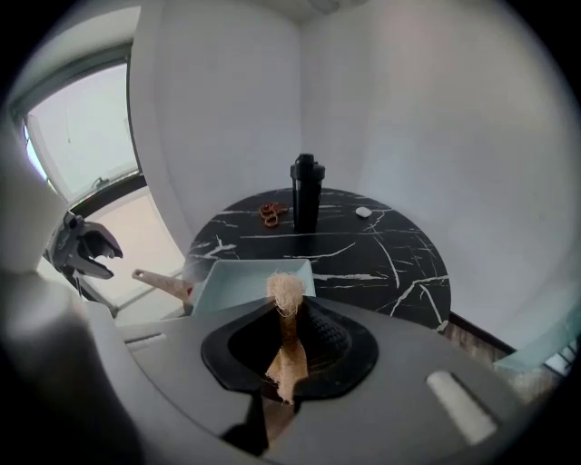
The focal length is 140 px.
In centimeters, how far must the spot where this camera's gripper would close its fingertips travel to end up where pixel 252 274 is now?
19.2

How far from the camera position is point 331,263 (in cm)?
30.9

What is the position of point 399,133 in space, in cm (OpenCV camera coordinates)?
(57.8, -51.4, 52.8)

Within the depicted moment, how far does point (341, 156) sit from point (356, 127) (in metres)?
0.211

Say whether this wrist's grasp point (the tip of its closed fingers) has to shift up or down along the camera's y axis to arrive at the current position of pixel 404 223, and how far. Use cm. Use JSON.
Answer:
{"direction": "up", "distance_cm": 7.8}

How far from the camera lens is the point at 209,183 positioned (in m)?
0.658

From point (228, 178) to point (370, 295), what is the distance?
2.741ft

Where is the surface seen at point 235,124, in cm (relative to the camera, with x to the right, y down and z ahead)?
(-31.1, -58.6, 62.2)

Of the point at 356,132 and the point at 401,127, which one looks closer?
the point at 401,127

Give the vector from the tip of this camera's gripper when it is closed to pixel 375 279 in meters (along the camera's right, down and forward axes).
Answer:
(0.192, 0.055, 0.160)

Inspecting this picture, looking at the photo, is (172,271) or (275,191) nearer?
(275,191)

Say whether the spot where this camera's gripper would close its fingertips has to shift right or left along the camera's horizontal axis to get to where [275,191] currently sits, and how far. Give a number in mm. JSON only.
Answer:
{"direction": "left", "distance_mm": 77}

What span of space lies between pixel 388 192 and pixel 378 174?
12.8cm

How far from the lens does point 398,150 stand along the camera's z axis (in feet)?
1.886

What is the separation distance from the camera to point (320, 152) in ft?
3.091

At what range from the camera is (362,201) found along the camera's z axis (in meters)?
0.606

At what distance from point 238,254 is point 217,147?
0.628 metres

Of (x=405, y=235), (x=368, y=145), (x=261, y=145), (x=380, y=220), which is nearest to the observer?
(x=405, y=235)

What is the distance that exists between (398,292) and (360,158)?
31.82 inches

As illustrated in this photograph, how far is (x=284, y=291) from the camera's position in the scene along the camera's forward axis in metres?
0.091

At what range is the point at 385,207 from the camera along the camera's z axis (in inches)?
22.05

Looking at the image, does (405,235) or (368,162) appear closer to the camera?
(405,235)

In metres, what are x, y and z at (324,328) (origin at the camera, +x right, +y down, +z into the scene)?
(0.019, 0.056, 0.068)

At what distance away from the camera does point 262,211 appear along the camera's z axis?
50.5 centimetres

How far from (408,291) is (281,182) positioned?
1010 mm

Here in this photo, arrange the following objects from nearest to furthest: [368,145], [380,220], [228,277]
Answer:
[228,277]
[380,220]
[368,145]

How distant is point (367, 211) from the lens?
48.7cm
